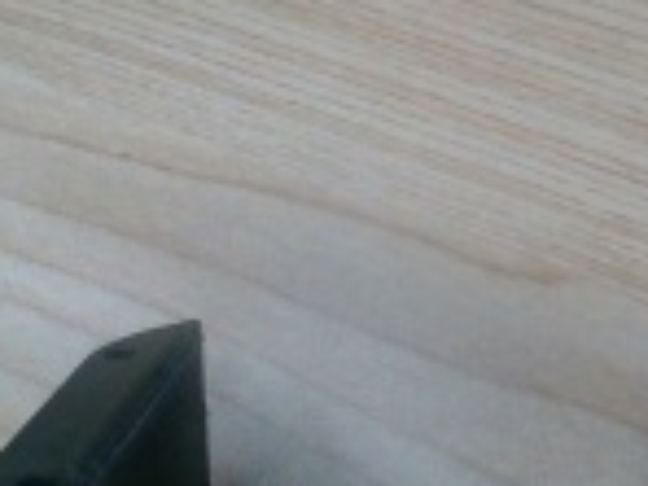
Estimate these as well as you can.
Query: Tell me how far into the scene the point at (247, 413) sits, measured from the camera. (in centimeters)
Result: 11.5
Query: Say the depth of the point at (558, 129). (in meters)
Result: 0.136
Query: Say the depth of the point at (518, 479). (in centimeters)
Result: 10.7
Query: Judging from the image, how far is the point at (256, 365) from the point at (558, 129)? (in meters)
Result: 0.055
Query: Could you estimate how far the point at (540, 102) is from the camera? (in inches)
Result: 5.5
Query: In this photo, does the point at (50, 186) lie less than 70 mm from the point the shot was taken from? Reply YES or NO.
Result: NO
